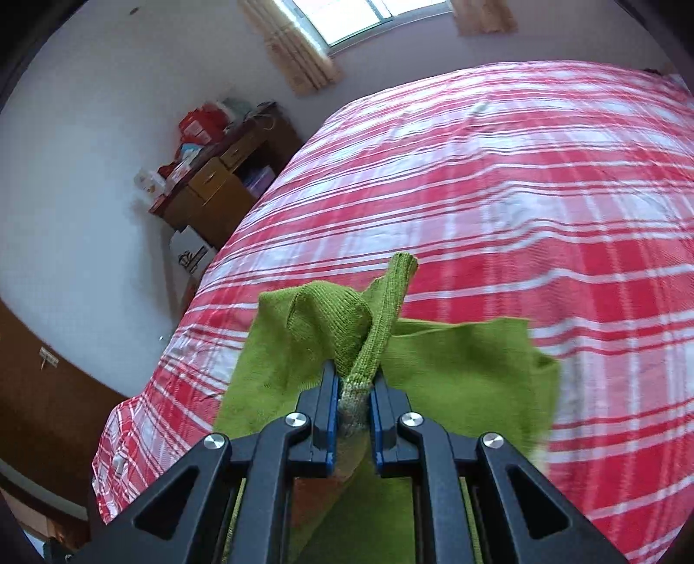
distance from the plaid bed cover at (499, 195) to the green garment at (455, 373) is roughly 0.187 m
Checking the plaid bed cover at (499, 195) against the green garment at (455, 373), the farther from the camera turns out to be the plaid bed cover.
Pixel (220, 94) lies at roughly 1.633 m from the camera.
